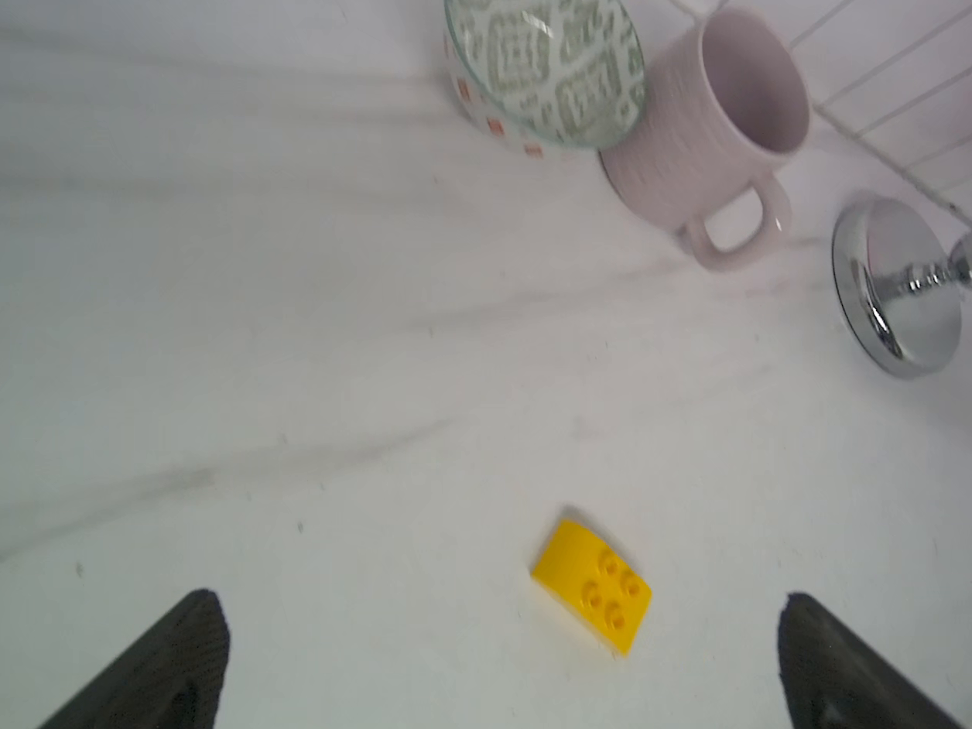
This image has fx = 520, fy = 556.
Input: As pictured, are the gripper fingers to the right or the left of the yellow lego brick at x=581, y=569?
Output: Left
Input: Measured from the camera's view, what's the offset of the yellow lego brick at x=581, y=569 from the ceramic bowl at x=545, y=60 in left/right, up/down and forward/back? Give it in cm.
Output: 1.3 cm to the right; 25.7 cm down; 5.4 cm back
